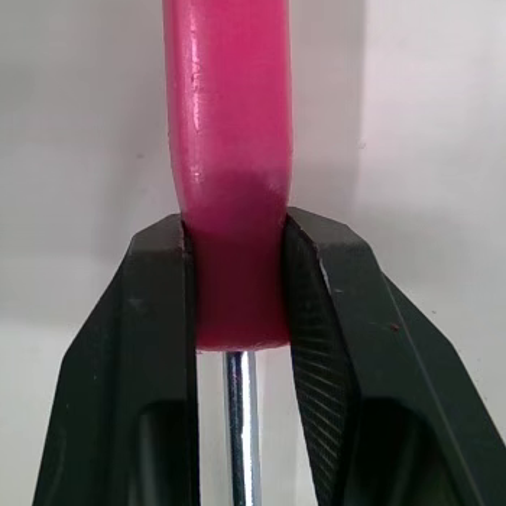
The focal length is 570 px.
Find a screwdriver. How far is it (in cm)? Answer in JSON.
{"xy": [226, 126], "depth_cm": 8.5}
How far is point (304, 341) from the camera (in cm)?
7.8
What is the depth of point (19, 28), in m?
0.116
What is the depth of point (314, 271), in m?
0.074
